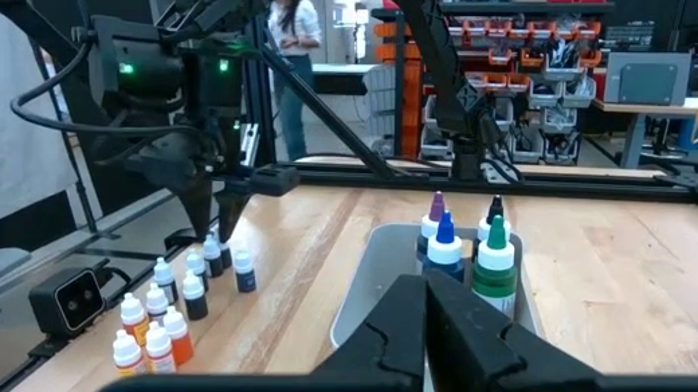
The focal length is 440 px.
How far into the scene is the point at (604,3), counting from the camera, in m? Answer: about 1.945 m
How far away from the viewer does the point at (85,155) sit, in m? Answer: about 2.507 m
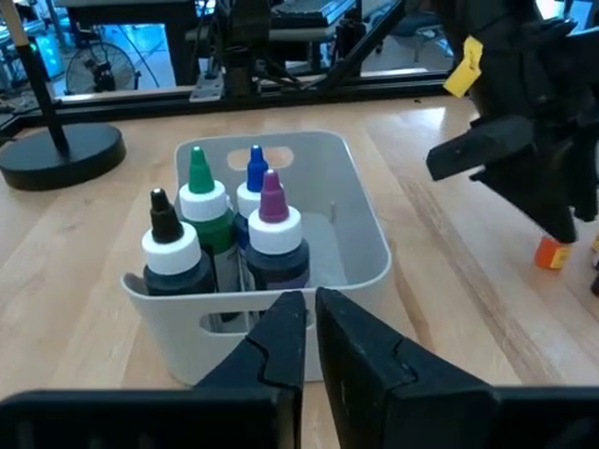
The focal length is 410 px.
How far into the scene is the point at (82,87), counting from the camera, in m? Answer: about 3.001 m
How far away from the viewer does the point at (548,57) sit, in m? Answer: about 0.267 m
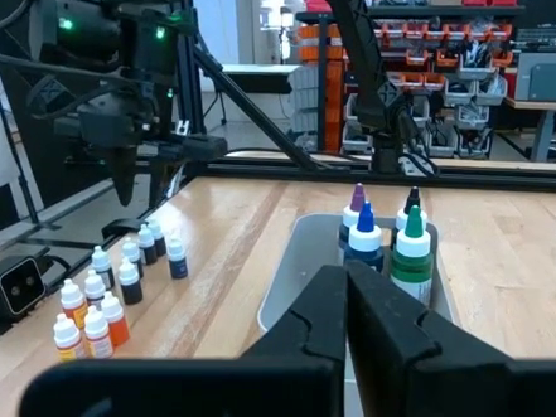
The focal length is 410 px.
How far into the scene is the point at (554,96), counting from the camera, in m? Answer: about 1.953 m
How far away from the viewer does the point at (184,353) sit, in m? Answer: about 0.358 m
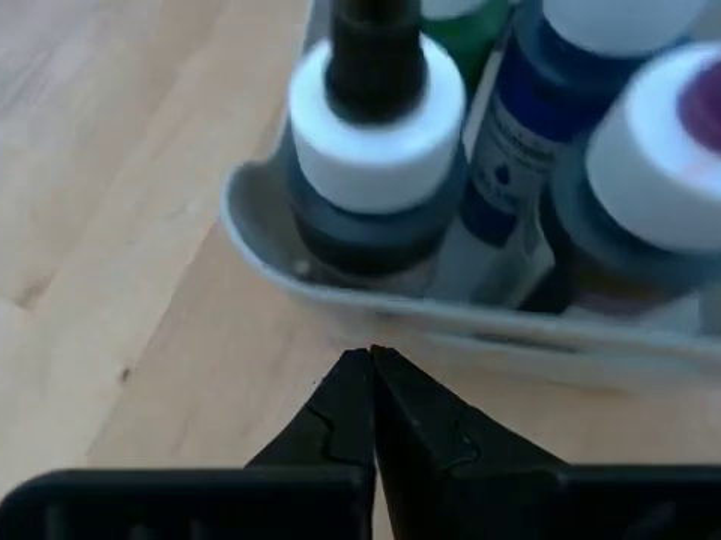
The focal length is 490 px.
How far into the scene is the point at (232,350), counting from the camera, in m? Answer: about 0.164 m
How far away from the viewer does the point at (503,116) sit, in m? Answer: about 0.123 m
